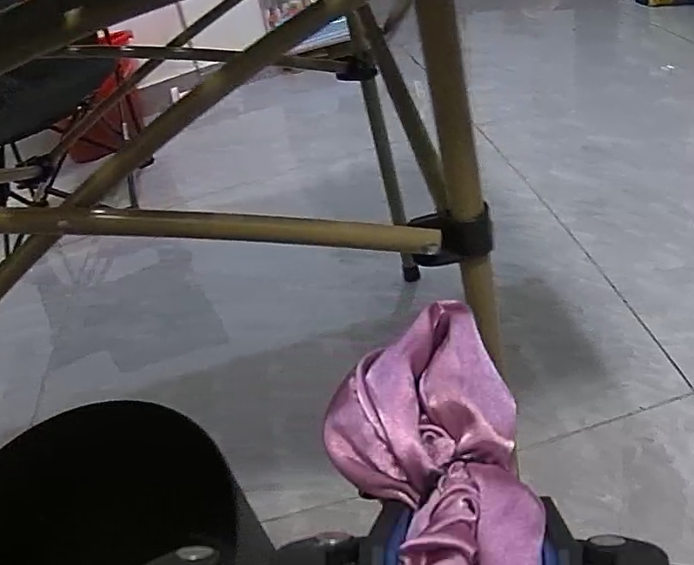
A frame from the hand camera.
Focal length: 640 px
how far away is the bin located at 73,514 from the camera in this shot
=> 0.382 metres
how far away is the bunched purple satin cloth located at 443,428 from the camera in this shot
=> 0.139 metres
how far away is the surface at 332,44 from the camera in this shot
=> 1.850 metres
how far away is the surface at 624,21 from the camera in this shot
=> 1.854 metres
how far away is the surface at 491,158 from the camera in this shot
=> 1.123 metres
